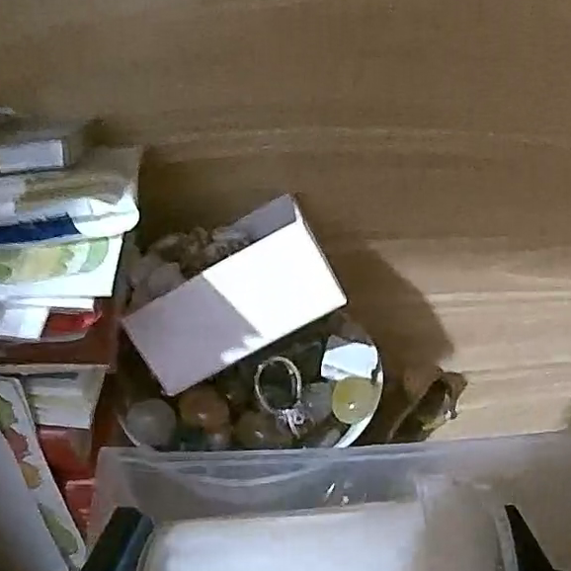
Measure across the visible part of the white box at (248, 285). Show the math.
Actual size ≈ 7.1 cm
Opposite edges: (133, 346), (319, 248)
Apparent size = sqrt((319 - 133)^2 + (346 - 248)^2) = 210 px
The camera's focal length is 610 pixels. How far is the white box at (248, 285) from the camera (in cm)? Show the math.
Distance = focal length * actual size / apparent size = 610 * 7.1 / 210 = 20.6 cm
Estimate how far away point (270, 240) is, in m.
0.189
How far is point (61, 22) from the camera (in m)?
0.184
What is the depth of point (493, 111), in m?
0.235
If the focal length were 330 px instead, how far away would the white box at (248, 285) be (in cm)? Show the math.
Distance = focal length * actual size / apparent size = 330 * 7.1 / 210 = 11.2 cm
